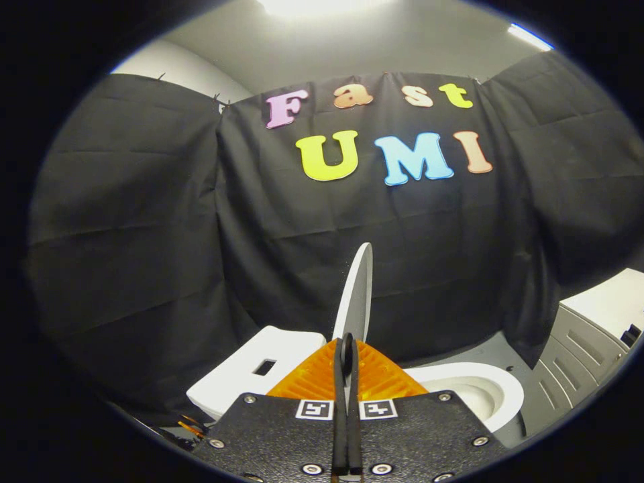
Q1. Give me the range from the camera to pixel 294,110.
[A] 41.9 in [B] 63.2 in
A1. A

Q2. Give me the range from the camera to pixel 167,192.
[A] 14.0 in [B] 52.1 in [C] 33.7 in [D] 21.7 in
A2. C

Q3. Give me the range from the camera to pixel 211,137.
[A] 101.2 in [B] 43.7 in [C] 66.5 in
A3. B

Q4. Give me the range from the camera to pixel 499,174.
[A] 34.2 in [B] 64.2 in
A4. A

